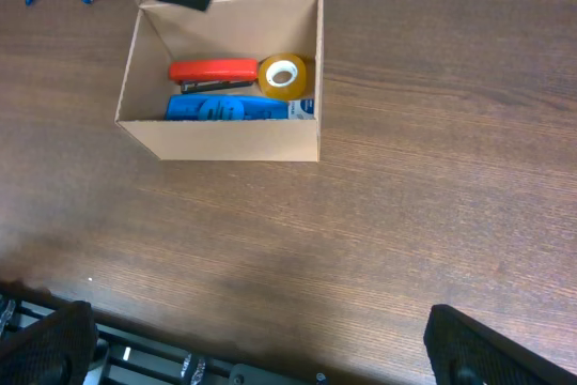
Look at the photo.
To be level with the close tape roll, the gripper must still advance 34.4 cm.
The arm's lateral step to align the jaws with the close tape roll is 2.2 cm right.
